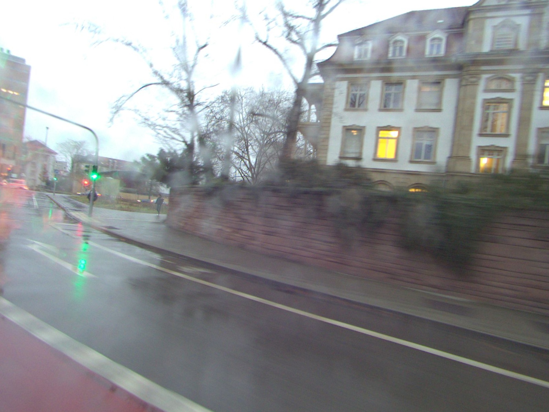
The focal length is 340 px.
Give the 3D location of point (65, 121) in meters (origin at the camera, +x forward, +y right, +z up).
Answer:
(18.93, -11.91, 4.65)

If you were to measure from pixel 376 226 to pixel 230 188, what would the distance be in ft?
21.3

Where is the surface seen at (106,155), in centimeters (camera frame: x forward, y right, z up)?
(5453, -2758, 801)

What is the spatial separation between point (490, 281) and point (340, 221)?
3.98 metres

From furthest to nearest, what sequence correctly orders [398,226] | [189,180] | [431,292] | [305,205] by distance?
1. [189,180]
2. [305,205]
3. [398,226]
4. [431,292]

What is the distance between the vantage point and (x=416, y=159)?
98.4ft

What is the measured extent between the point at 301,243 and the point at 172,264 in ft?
14.4

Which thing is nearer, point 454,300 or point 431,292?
point 454,300

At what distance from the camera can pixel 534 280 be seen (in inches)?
318

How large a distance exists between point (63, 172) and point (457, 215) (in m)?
57.4

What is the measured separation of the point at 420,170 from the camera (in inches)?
1165

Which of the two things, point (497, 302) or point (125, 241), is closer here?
point (497, 302)

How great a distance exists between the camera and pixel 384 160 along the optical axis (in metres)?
30.5

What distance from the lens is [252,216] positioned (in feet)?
42.8

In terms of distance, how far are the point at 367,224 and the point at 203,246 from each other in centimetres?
614

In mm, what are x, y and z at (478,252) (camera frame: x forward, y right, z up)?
(8433, 4948, -1088)

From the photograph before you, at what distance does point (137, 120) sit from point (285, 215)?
1565 centimetres

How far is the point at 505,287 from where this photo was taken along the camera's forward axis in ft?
27.3

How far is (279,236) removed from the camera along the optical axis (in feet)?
39.4

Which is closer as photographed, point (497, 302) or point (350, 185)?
point (497, 302)

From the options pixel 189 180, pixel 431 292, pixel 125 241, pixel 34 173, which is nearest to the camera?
pixel 431 292

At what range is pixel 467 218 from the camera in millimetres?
8463

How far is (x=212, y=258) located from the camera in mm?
10412
